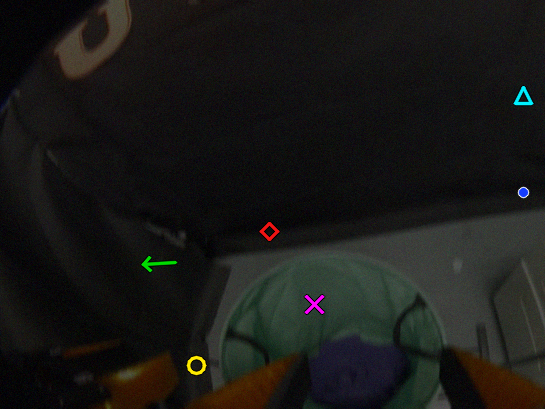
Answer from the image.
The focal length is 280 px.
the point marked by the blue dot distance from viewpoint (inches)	30.9
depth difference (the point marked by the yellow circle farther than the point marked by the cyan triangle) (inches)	20.2
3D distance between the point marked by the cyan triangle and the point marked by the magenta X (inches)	38.0
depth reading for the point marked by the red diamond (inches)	43.4
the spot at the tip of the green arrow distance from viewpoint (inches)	38.9
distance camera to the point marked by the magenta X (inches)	26.8
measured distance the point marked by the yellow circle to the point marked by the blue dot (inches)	67.4
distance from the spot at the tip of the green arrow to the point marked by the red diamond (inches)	21.6
